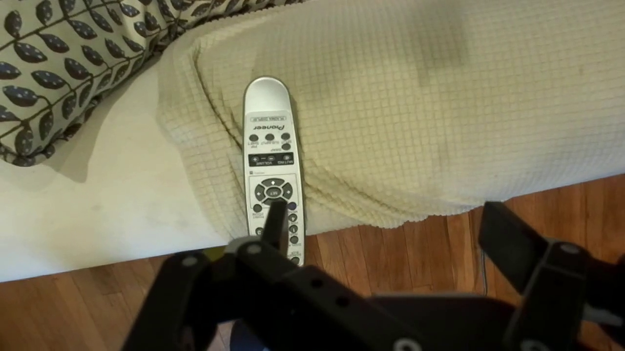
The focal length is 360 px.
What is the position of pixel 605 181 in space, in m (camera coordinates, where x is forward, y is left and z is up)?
(0.980, -0.793, -0.013)

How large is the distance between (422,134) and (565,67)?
124mm

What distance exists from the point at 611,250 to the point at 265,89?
4.054ft

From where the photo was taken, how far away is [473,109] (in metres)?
0.292

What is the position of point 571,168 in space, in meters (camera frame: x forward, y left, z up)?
(0.325, -0.232, 0.008)

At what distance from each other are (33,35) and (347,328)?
303 mm

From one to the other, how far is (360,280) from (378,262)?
0.269 feet

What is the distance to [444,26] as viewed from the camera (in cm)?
30.0

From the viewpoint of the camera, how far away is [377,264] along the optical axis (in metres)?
1.047

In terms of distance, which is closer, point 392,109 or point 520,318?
point 520,318

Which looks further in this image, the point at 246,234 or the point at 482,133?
the point at 246,234

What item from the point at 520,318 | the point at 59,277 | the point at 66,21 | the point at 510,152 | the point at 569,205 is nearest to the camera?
the point at 520,318

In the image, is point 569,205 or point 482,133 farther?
point 569,205

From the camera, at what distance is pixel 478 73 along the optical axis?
29.0 centimetres

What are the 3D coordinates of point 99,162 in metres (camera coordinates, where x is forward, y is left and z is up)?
(0.308, 0.185, 0.013)

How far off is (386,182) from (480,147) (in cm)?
8.3

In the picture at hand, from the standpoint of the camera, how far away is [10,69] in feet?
0.805

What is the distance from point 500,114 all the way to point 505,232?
0.187 metres

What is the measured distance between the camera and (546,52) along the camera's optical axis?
0.288m

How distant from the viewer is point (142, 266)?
110.4cm

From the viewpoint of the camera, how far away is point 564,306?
0.083 meters

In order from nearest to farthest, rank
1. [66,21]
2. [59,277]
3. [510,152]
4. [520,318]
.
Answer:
[520,318] → [66,21] → [510,152] → [59,277]

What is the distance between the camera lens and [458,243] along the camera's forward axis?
3.364 feet
